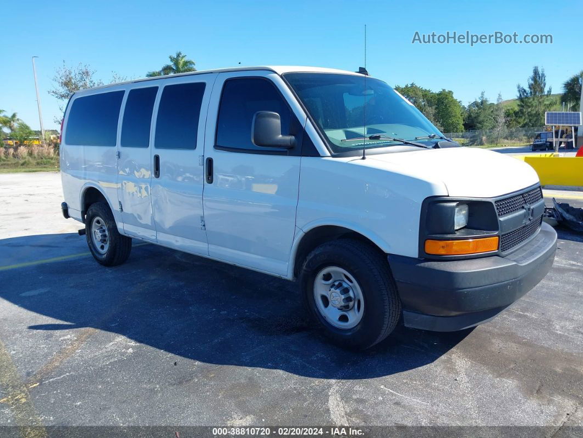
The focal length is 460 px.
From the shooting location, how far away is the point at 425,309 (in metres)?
3.06

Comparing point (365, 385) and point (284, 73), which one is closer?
point (365, 385)

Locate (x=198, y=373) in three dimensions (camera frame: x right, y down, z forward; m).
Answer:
(-0.68, 1.12, 3.34)

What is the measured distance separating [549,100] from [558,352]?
81927mm

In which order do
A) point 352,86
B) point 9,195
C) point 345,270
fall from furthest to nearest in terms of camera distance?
1. point 9,195
2. point 352,86
3. point 345,270

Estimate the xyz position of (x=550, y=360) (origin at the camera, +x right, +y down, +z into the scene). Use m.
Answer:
(1.93, 1.05, 3.40)

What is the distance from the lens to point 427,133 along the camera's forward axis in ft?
14.1

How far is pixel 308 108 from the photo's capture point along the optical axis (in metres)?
3.70

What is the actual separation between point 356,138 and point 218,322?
6.79ft

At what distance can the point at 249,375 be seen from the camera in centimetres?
328

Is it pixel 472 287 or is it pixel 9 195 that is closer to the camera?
pixel 472 287

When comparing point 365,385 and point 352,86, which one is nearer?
point 365,385

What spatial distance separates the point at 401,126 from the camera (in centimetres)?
417

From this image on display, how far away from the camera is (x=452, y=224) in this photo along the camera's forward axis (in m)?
2.95

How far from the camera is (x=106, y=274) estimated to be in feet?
19.1

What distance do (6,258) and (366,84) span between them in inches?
226

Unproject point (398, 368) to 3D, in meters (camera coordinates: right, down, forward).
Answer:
(0.78, 1.10, 3.34)

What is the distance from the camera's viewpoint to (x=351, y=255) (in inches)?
130

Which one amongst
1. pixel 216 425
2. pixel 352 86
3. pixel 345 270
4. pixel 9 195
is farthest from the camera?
pixel 9 195

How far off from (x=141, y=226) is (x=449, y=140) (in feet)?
11.4

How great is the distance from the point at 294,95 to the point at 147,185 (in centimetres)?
216

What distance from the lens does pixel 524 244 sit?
353cm

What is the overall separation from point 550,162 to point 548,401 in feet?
39.8
